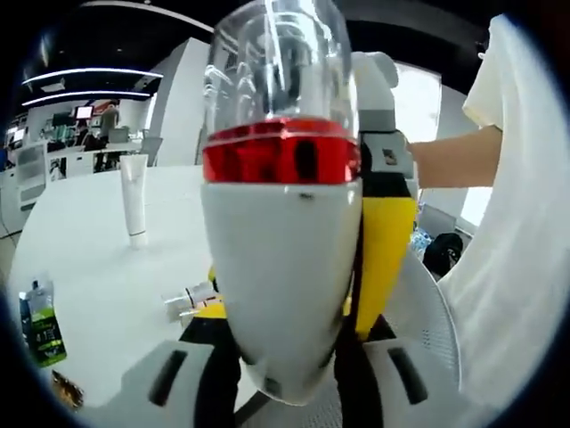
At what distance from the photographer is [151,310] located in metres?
0.188

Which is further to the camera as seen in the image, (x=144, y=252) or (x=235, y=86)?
(x=144, y=252)

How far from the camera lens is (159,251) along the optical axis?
12.24 inches

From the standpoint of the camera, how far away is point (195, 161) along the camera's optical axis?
2805 millimetres

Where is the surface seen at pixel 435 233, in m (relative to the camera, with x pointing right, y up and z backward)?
(1.375, -0.176, -1.356)

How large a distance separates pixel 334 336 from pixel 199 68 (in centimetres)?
329.1

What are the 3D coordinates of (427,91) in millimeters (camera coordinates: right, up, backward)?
(1797, 1587, -1520)

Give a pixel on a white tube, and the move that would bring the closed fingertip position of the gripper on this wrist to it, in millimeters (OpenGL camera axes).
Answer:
(134,198), offset (-278, 80, -135)

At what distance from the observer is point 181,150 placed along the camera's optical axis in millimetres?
2448

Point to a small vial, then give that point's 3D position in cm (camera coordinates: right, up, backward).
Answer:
(189, 296), at (-13.4, -11.2, -21.3)

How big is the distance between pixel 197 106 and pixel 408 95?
119.22 inches

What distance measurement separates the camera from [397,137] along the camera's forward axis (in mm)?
106

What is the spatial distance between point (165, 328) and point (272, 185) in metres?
0.259

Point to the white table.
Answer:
(89, 259)

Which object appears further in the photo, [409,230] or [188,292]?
[188,292]

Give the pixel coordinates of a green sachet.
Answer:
(40, 324)

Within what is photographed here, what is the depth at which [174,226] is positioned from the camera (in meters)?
0.412

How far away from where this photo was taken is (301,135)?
39mm

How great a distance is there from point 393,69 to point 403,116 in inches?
96.01

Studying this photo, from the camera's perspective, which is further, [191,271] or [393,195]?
[191,271]

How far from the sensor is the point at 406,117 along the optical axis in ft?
5.801
